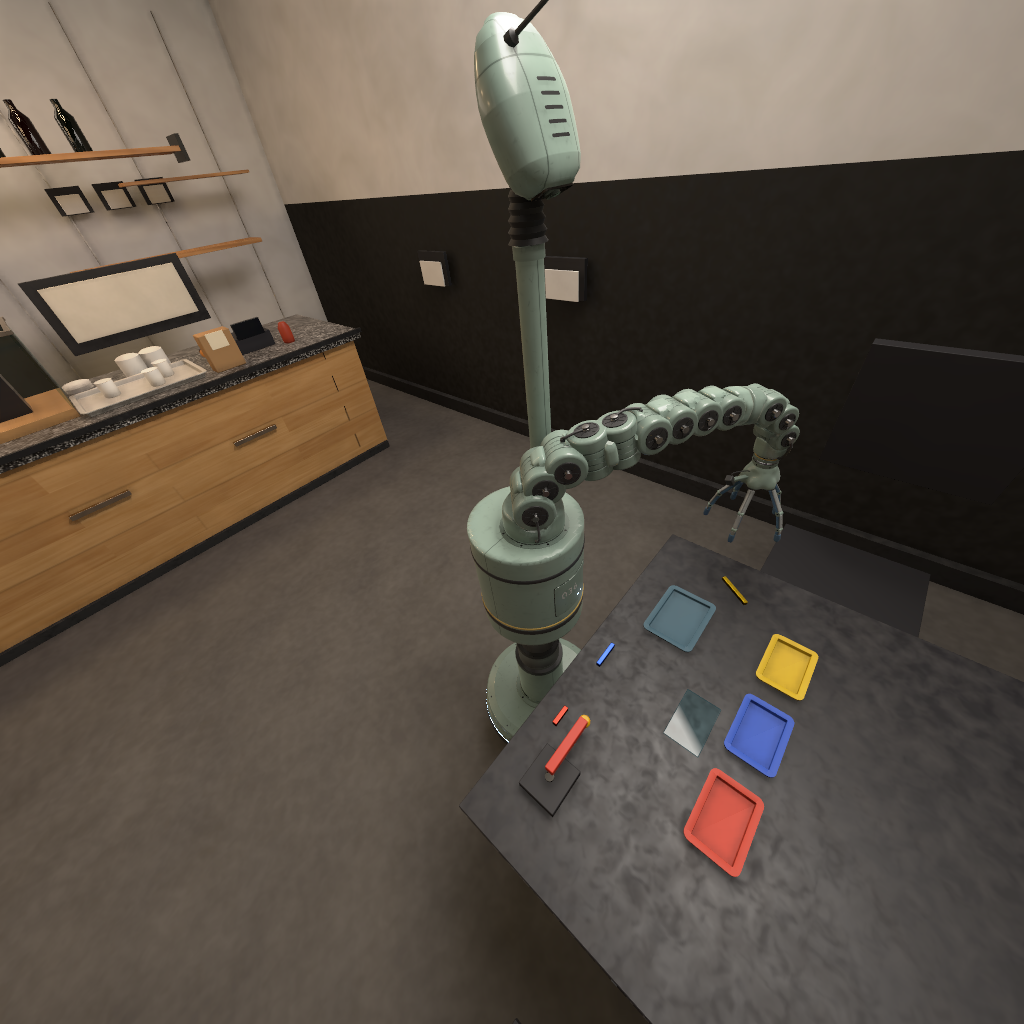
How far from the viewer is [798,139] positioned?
1555mm

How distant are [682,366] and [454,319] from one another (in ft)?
6.252

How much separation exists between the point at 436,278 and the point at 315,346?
104.6 centimetres

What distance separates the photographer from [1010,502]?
1.720 metres

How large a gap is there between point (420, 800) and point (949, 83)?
2980 millimetres

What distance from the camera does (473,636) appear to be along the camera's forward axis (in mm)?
2059

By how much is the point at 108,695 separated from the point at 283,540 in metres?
1.120

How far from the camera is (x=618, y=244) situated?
86.10 inches

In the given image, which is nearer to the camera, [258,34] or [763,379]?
[763,379]

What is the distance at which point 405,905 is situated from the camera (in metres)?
1.332

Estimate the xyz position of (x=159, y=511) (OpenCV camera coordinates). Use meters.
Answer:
(-2.147, -0.003, 2.500)

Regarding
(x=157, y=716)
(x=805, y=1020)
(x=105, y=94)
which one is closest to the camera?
(x=805, y=1020)

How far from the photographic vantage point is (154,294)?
299.0cm

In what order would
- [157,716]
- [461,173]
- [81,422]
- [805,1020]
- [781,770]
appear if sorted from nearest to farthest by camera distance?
[805,1020] < [781,770] < [157,716] < [81,422] < [461,173]

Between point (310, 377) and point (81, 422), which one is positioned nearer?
point (81, 422)

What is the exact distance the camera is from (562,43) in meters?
1.872

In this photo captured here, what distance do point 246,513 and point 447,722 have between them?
214.9 centimetres

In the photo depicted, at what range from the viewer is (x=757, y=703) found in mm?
944

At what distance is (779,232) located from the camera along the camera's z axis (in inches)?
68.32

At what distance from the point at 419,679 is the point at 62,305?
11.099 feet

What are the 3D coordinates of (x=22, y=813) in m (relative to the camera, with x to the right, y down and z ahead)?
(-1.970, 1.213, 1.652)

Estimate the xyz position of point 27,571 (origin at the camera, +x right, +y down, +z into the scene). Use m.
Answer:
(-2.552, 0.313, 2.163)
